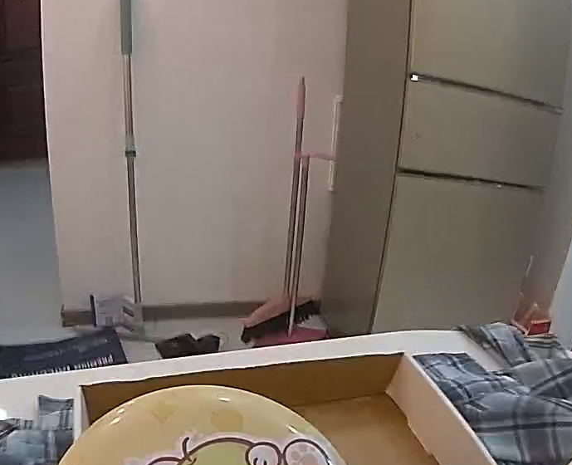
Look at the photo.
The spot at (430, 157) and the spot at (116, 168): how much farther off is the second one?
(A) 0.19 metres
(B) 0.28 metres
B
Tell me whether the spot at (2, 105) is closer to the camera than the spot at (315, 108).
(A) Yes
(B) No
B
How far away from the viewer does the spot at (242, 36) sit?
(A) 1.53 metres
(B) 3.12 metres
A
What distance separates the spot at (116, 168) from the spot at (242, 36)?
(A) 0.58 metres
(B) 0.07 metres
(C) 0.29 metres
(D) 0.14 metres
A
